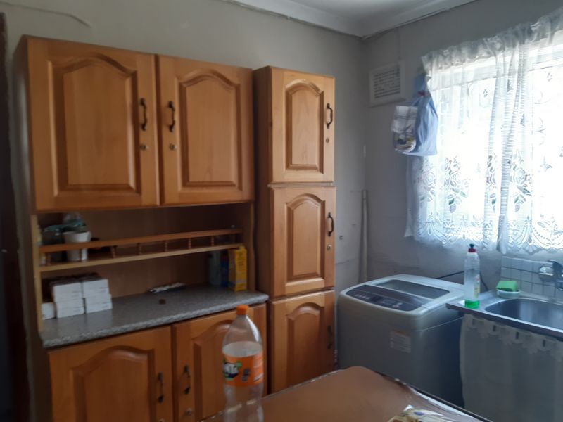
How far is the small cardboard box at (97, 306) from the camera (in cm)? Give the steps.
Edge pixels: (84, 306), (112, 302)
Actual size: about 11.5 cm
Apparent size = sqrt((112 - 84)^2 + (306 - 302)^2) = 28 px
Focal length: about 420 px
Depth = focal length * actual size / apparent size = 420 * 11.5 / 28 = 172.5 cm
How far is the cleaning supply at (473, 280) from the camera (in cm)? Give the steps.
Edge pixels: (472, 243), (472, 309)
Actual size: about 28.4 cm
Apparent size = 309 - 243 = 66 px
Depth = focal length * actual size / apparent size = 420 * 28.4 / 66 = 180.7 cm
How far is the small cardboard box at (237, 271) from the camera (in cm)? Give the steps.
Edge pixels: (238, 247), (237, 291)
Actual size: about 21.0 cm
Apparent size = sqrt((238 - 237)^2 + (291 - 247)^2) = 44 px
Depth = focal length * actual size / apparent size = 420 * 21.0 / 44 = 200.5 cm
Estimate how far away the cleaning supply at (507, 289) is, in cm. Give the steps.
Edge pixels: (495, 289), (518, 289)
Actual size: about 10.7 cm
Apparent size = 518 - 495 = 23 px
Depth = focal length * actual size / apparent size = 420 * 10.7 / 23 = 195.4 cm
